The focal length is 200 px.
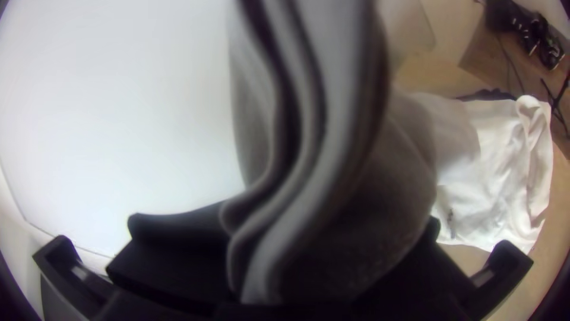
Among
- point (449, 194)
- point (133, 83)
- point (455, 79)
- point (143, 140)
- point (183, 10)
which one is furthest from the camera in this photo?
point (143, 140)

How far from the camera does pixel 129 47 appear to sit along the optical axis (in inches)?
12.29

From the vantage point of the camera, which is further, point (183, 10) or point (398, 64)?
point (398, 64)

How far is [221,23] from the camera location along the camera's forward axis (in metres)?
0.37

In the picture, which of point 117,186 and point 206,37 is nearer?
point 206,37

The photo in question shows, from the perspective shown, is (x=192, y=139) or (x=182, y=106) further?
(x=192, y=139)

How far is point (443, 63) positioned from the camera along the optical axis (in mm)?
309

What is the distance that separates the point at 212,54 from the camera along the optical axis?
1.326 ft

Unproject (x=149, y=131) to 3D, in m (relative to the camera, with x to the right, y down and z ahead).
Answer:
(-0.351, -0.012, 0.442)

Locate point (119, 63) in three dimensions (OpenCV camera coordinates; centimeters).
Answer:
(-36.9, -16.2, 31.9)

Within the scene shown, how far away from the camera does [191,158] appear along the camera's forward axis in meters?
0.54

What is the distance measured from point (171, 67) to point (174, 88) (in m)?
0.05

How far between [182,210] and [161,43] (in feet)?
1.90

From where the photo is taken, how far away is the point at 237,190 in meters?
0.69

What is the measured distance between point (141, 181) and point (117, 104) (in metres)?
0.27

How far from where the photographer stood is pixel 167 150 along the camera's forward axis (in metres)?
0.49

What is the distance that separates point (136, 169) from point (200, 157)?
0.22 metres

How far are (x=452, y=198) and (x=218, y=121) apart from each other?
515 millimetres

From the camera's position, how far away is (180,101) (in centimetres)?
43.6

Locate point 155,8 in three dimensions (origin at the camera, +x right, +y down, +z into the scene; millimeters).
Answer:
(-265, -262, 291)

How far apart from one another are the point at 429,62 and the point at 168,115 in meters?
0.61

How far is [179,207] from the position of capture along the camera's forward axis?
63.8 centimetres

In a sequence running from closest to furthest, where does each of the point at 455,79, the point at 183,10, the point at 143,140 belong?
the point at 455,79 → the point at 183,10 → the point at 143,140
